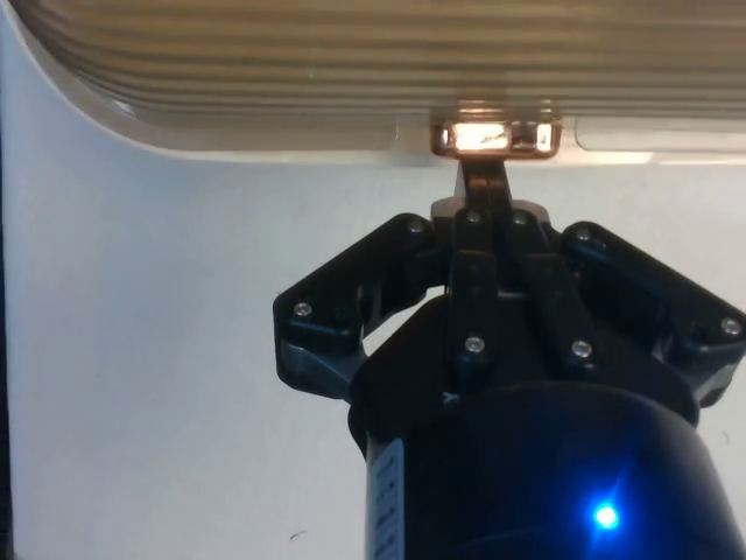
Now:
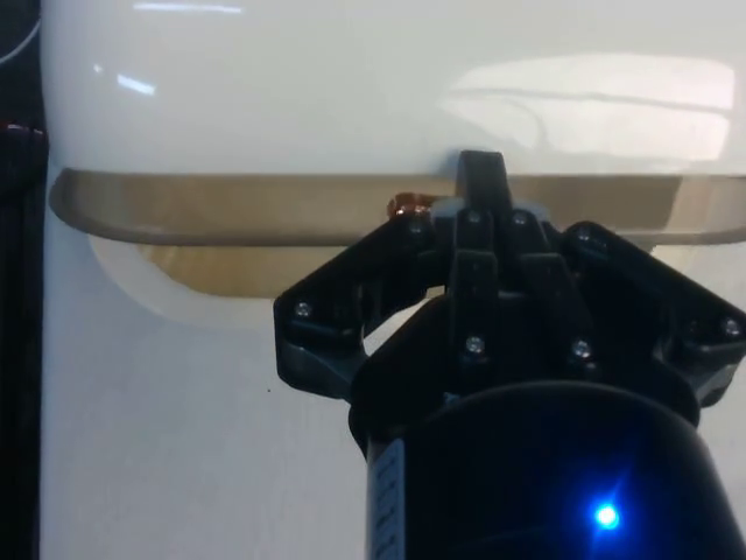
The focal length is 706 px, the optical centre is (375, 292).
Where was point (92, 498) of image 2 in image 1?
[68, 416]
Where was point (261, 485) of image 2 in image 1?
[268, 407]
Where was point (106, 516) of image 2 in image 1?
[85, 437]
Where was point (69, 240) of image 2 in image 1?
[26, 91]
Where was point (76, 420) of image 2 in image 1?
[45, 322]
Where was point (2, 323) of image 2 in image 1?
out of view
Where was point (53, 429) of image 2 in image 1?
[18, 332]
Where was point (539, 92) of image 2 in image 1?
out of view
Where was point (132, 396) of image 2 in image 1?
[111, 294]
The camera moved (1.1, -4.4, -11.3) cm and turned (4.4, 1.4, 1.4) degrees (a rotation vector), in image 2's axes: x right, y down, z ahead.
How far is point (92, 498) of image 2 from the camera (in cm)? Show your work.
Match in image 1: (68, 416)
Lens distortion: small
Without the rotation = (68, 416) rotated by (-4.4, -1.4, -1.4) degrees = (46, 482)
Parallax in x = 46 − 92 = -46 px
Pixels from centre = 46 − 375 = -329 px
Depth = (focal length × move right − pixels from centre × move ahead) / parallax = (706 × 1.1 − (-329) × (-11.3)) / (-46) = (776.6 − 3717.7) / (-46) = -2941.1 / (-46) = 63.9 cm
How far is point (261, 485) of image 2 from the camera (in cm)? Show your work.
Match in image 1: (268, 407)
Lens distortion: small
Without the rotation = (268, 407) rotated by (-4.4, -1.4, -1.4) degrees = (252, 467)
Parallax in y = 467 − 485 = -18 px
Pixels from centre = 467 − 292 = 175 px
Depth = (focal length × move down − pixels from centre × move ahead) / parallax = (706 × (-4.4) − 175 × (-11.3)) / (-18) = (-3106.4 − (-1977.5)) / (-18) = -1128.9 / (-18) = 62.7 cm
